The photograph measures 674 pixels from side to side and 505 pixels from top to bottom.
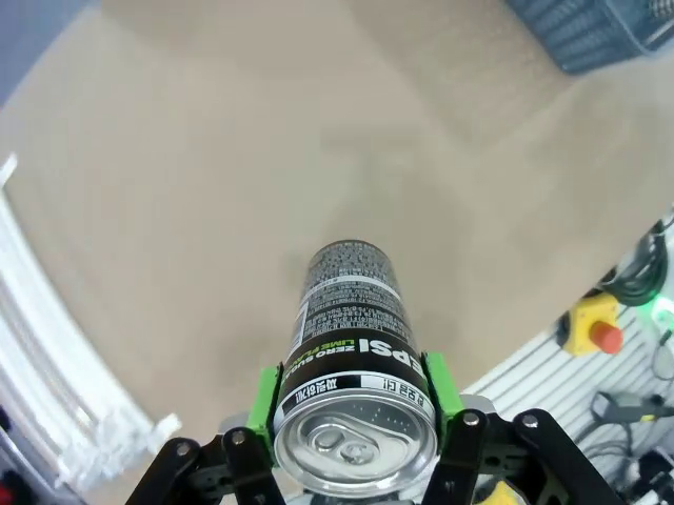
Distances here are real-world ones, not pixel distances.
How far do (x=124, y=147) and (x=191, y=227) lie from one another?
0.108m

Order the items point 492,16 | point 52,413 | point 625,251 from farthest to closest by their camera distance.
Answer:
point 52,413 > point 625,251 > point 492,16

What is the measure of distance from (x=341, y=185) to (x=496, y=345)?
0.219 m

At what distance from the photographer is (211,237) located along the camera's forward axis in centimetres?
33.9

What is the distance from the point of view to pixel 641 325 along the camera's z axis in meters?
0.487

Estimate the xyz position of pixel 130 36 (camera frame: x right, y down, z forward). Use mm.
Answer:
(-211, -226, 302)

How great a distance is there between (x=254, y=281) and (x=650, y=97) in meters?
0.488

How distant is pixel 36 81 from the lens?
30.6 cm

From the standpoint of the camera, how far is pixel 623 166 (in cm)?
32.2

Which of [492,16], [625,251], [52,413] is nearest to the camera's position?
[492,16]

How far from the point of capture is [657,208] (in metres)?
0.328

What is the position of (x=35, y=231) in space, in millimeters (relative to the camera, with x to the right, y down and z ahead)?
(-345, -31, 339)

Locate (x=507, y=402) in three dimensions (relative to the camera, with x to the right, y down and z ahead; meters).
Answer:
(0.256, 0.218, 0.514)

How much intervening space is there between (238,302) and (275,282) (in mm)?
41

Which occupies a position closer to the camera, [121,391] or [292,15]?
[292,15]

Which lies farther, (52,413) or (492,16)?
(52,413)

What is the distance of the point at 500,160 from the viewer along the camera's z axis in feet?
1.066

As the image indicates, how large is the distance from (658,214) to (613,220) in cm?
7.9

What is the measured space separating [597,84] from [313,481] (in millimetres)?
430

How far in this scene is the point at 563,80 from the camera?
0.309 metres

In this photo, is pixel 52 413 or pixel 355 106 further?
pixel 52 413

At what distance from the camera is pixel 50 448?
1.289 feet

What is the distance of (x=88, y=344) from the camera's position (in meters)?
0.360
